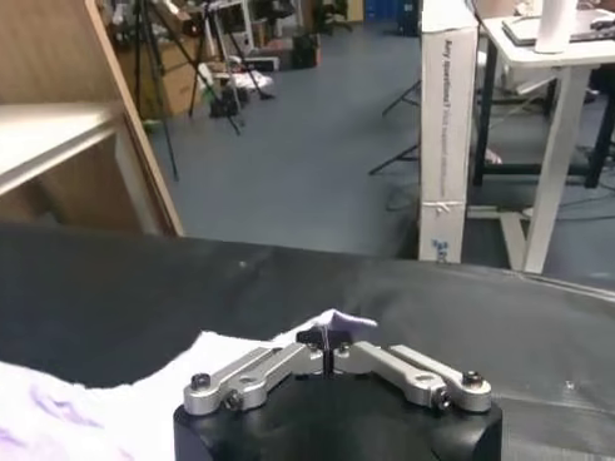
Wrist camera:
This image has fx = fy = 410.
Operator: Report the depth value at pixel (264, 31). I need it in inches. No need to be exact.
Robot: roughly 234 in
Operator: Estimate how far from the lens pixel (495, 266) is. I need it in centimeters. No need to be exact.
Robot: roughly 153 cm
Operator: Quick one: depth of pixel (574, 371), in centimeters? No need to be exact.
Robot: roughly 28 cm
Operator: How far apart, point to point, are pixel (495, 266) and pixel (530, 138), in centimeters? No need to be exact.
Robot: roughly 135 cm
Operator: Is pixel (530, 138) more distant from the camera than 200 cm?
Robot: yes
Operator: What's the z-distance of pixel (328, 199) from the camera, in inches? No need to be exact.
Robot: roughly 85 in
